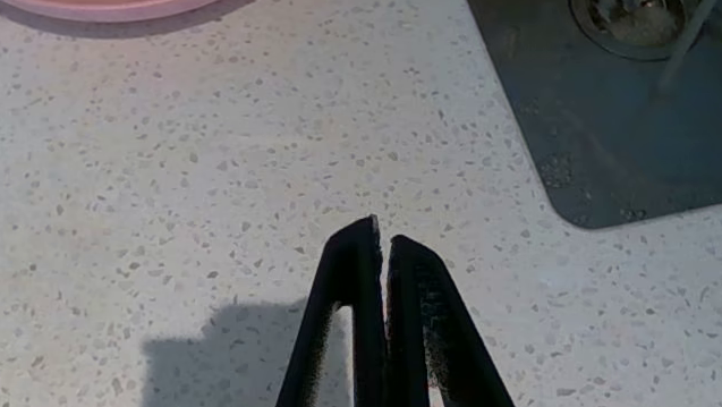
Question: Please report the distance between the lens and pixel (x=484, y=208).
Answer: Roughly 30.0 cm.

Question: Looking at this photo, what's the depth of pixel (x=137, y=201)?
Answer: Roughly 28.6 cm.

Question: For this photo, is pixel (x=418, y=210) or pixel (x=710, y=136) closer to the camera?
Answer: Pixel (x=418, y=210).

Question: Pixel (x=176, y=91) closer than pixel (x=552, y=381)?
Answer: No.

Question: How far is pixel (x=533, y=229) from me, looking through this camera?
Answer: Roughly 29.7 cm.

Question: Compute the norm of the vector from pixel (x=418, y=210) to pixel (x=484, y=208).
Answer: Roughly 2.6 cm.

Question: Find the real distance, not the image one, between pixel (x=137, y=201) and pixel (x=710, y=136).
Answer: Roughly 49.2 cm.

